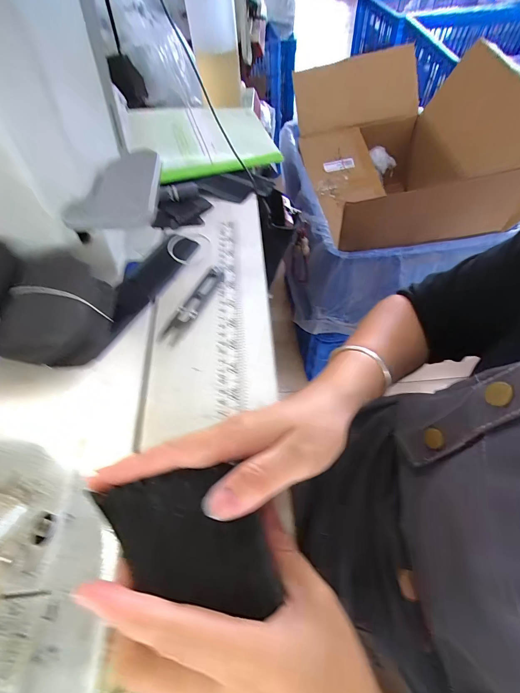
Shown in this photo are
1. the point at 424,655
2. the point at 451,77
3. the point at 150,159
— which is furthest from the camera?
the point at 451,77

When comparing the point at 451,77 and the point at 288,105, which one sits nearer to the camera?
the point at 451,77

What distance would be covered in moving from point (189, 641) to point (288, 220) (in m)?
0.46

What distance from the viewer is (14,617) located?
0.18 metres

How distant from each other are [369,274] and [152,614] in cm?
60.6

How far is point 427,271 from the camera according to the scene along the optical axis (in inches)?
23.53

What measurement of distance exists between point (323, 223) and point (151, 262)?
41.7 centimetres

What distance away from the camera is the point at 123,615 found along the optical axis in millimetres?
128

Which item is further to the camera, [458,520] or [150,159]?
[150,159]

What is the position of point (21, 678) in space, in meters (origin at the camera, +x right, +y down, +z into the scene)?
(-0.132, 0.183, 0.169)

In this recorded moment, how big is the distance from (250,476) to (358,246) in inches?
22.13

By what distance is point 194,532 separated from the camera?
0.16m

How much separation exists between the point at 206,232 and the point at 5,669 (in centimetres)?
38.7

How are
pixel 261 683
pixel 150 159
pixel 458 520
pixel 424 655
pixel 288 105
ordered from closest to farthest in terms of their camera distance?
pixel 261 683, pixel 458 520, pixel 424 655, pixel 150 159, pixel 288 105

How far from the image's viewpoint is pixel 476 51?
2.139 ft

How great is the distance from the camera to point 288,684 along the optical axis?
0.431 ft

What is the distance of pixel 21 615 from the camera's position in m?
0.18

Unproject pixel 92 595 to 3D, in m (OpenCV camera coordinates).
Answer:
(-0.072, 0.107, 0.131)

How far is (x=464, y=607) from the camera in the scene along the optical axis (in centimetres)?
18.1

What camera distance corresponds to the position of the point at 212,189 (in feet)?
1.34

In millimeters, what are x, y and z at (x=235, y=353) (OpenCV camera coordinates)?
(-23, 6, 287)

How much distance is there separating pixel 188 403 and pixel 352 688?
0.19m
